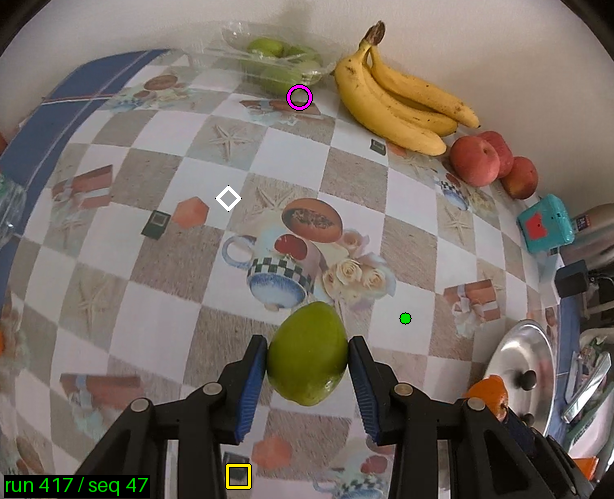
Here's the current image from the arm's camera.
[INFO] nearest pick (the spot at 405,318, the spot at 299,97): spot at 405,318
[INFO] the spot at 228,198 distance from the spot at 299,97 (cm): 17.8
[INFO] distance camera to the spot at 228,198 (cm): 20.7
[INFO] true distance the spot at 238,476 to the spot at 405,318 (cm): 19.5
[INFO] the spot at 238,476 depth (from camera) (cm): 12.6
